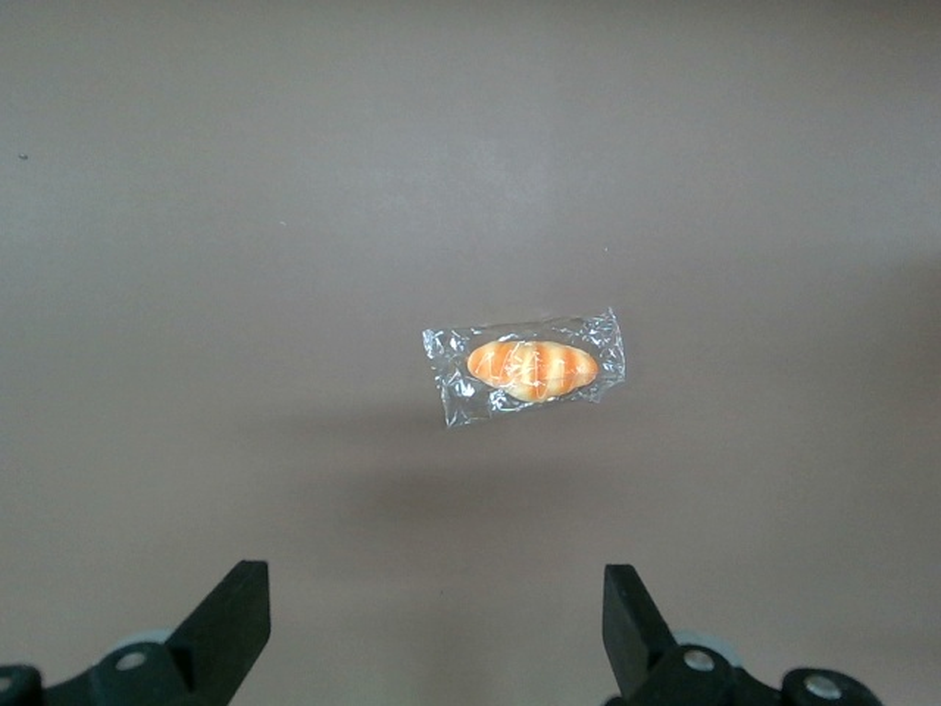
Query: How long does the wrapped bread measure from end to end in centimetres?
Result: About 13.6cm, I think.
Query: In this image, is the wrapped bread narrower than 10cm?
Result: Yes
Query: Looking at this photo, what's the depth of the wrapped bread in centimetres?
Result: Somewhere near 59.3cm.
